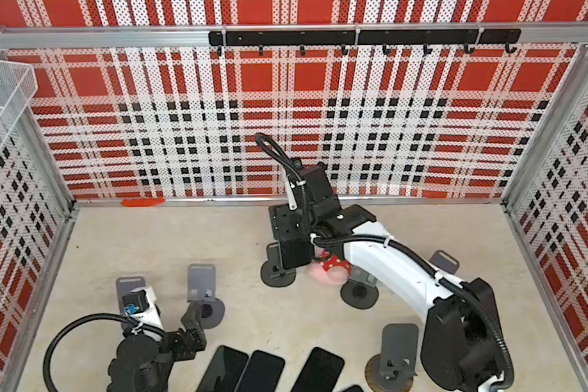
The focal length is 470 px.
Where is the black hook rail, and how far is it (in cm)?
(259, 39), 89.4 cm
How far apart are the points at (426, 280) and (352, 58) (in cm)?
57.2
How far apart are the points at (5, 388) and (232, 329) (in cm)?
48.0
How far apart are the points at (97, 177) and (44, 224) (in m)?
0.178
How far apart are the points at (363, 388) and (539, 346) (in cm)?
39.7
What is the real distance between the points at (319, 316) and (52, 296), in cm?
60.3
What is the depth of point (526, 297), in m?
1.055
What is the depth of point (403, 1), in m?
0.883
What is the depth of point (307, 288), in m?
1.059
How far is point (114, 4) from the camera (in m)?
0.882
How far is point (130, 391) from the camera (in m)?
0.630
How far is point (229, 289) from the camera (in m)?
1.061
